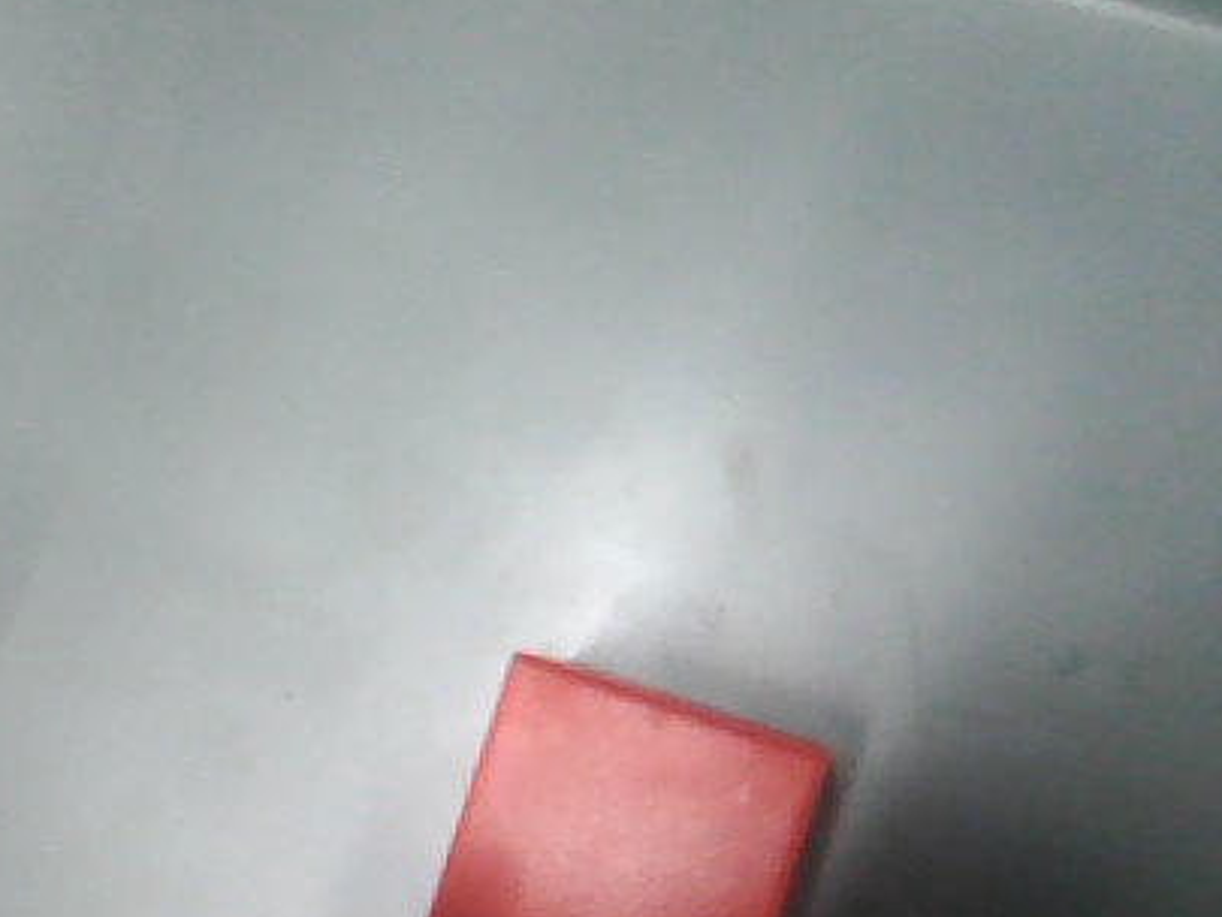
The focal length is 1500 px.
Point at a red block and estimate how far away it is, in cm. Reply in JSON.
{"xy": [638, 821], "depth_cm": 15.0}
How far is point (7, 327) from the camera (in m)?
0.202
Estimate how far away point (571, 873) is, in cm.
15.0
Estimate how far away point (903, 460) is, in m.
0.186
